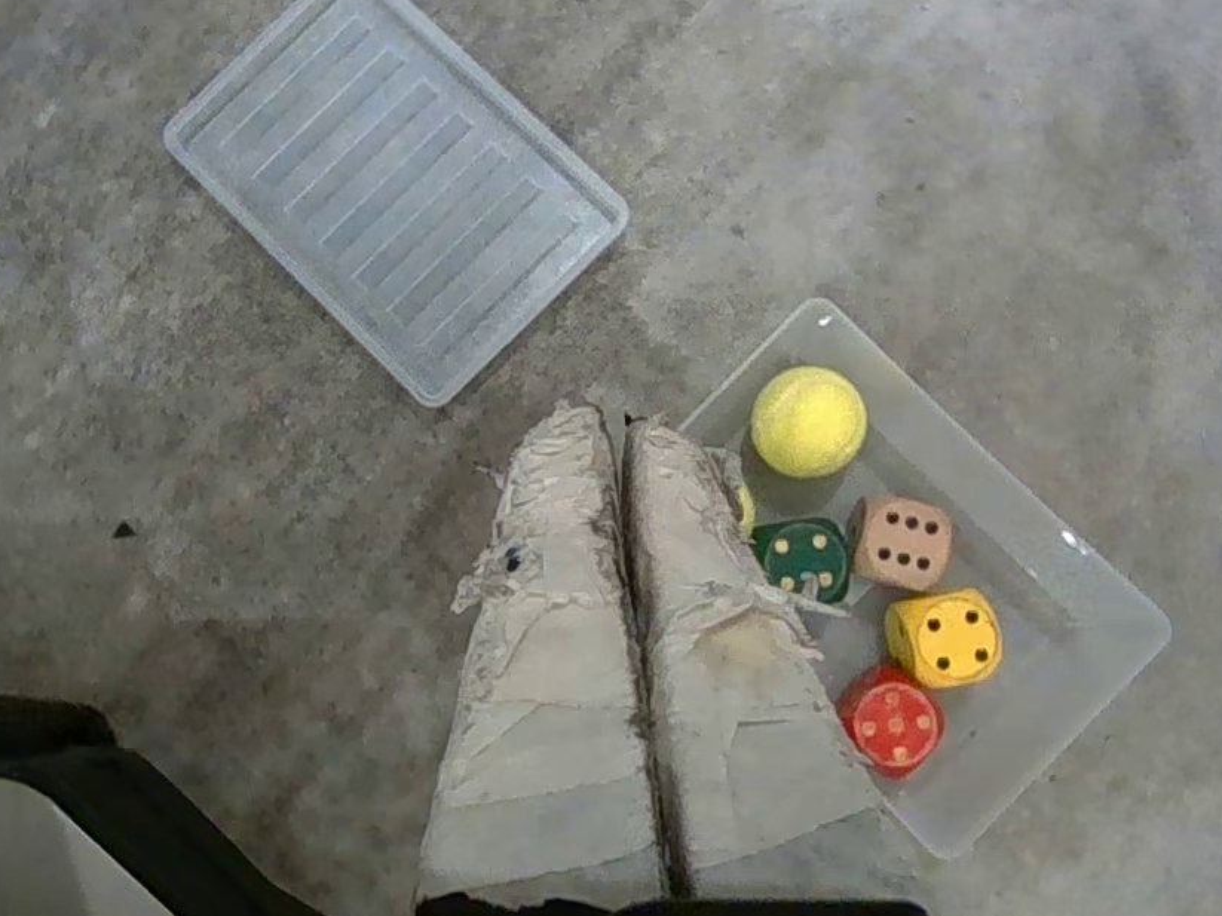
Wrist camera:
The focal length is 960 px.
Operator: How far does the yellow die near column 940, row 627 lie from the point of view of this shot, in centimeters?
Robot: 52.4 cm
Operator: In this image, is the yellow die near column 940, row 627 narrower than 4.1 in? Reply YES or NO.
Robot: YES
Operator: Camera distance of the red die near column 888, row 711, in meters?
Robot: 0.522 m
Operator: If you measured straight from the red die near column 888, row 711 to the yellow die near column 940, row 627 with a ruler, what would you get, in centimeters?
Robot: 5.5 cm
